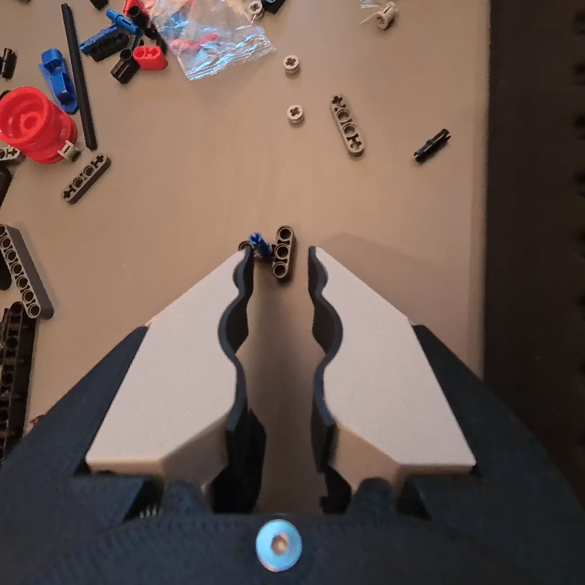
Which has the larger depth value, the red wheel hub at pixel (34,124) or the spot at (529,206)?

the red wheel hub at pixel (34,124)

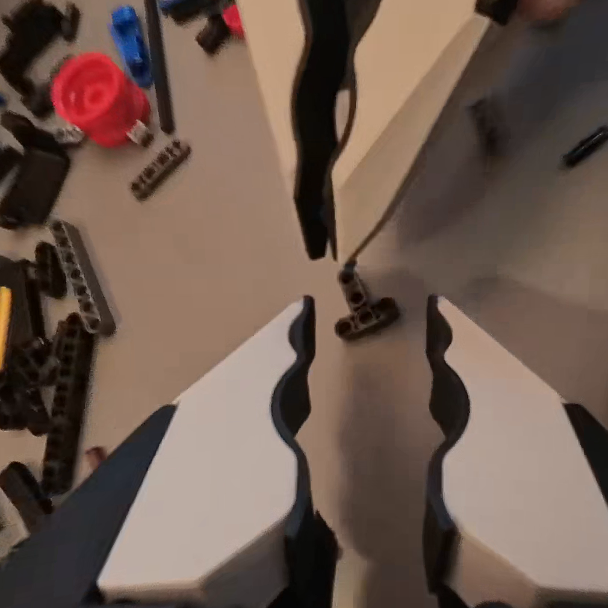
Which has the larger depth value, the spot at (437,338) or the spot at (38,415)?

the spot at (38,415)

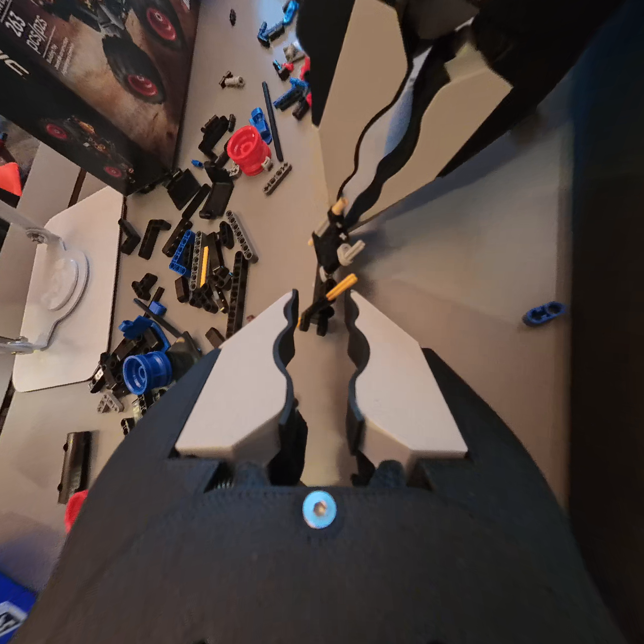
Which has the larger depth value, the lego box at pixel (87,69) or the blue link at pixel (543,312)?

the lego box

